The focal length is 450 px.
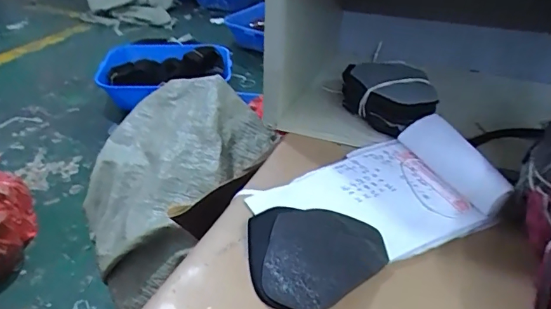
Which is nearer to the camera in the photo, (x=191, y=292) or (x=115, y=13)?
(x=191, y=292)

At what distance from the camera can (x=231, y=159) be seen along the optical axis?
37.23 inches

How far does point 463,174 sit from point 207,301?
0.28 metres

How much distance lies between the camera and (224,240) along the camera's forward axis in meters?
0.40

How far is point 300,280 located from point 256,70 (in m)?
1.83

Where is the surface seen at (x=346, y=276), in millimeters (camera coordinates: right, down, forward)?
(56, 96, 350)

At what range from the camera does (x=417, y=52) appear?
69.0cm

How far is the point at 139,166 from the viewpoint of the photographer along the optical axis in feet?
3.03

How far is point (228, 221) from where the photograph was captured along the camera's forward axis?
1.379 feet

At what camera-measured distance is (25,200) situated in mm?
1326

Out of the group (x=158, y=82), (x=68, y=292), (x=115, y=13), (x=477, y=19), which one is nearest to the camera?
(x=477, y=19)

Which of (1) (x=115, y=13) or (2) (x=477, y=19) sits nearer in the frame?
(2) (x=477, y=19)

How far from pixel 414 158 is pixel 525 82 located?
329 mm

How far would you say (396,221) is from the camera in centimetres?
40.7

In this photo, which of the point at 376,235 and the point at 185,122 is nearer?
the point at 376,235

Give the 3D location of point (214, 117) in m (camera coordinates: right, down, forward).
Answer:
(-0.130, -0.080, 0.961)

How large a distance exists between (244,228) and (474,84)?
19.60 inches

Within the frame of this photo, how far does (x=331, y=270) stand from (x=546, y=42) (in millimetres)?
489

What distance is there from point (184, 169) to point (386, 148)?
1.659 ft

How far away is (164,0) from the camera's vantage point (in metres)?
2.25

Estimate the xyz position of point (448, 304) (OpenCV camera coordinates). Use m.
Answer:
(0.144, 0.125, 0.374)

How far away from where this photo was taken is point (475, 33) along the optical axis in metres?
0.60

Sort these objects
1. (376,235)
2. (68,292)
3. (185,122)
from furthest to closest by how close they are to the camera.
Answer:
(68,292), (185,122), (376,235)
